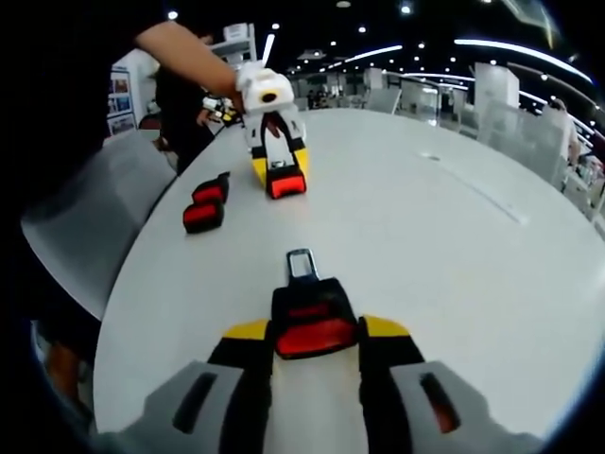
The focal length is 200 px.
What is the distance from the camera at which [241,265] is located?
0.178 meters

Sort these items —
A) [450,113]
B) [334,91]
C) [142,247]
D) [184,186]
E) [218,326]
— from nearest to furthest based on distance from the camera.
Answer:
[218,326], [142,247], [184,186], [450,113], [334,91]

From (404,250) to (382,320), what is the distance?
95 mm

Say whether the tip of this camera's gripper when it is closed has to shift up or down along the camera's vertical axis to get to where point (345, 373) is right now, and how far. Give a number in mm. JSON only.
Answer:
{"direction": "down", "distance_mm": 24}

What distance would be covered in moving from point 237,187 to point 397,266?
0.274 m

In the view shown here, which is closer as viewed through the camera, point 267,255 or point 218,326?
point 218,326

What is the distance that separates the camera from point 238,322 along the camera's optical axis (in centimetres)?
13.2

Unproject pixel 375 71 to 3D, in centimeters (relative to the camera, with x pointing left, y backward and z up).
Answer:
(-201.5, -437.6, 486.4)

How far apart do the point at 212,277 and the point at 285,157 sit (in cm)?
33.1

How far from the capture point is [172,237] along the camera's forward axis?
0.225 m

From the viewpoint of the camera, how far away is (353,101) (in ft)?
15.603

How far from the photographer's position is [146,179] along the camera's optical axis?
1.089 ft

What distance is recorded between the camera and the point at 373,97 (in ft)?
4.727

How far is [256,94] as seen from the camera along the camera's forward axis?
0.727 feet

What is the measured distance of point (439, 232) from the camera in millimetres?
187

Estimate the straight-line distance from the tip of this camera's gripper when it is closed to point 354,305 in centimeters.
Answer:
3.1

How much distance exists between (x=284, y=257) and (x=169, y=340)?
0.426ft

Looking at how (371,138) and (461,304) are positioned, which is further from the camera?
(371,138)

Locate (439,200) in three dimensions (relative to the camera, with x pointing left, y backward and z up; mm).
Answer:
(-183, -237, 44)

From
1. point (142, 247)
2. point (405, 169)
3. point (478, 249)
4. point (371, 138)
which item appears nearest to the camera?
point (478, 249)

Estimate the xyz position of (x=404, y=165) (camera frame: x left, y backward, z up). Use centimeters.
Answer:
(-18.2, -33.9, 12.5)

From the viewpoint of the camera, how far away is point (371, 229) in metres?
0.202

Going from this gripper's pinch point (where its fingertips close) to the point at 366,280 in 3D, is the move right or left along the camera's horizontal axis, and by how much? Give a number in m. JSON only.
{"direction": "right", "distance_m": 0.042}

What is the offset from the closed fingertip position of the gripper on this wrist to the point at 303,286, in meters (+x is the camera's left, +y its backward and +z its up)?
(0.008, -0.003, 0.026)

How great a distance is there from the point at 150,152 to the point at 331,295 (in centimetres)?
54.9

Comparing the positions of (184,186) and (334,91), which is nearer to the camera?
(184,186)

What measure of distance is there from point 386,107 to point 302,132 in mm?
1398
